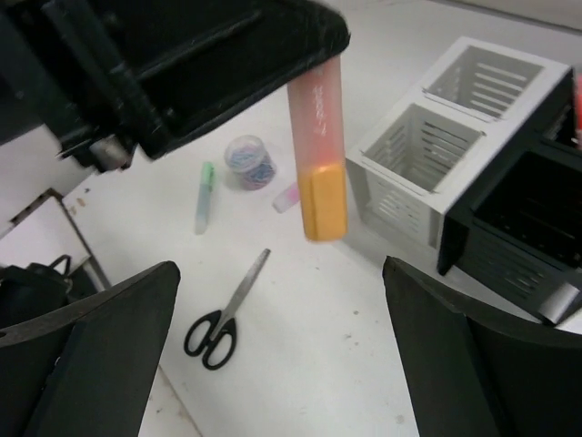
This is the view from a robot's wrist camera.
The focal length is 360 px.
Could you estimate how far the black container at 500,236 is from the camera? 258mm
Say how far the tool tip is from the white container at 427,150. 290mm
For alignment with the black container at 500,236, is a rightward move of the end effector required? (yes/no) Yes
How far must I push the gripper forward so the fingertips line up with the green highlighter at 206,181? 309mm
